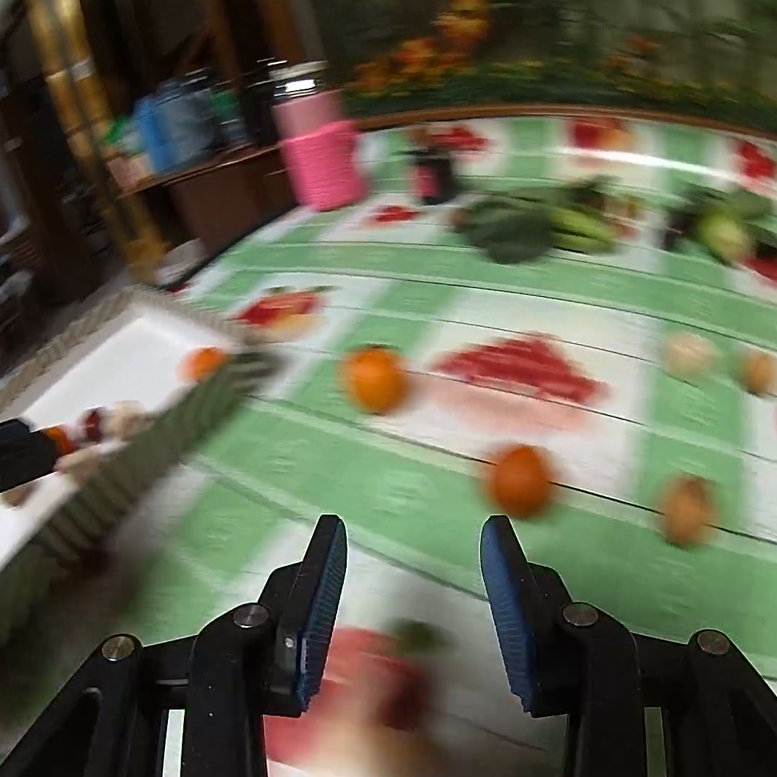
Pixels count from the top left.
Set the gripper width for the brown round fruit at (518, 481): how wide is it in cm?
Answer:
2.6
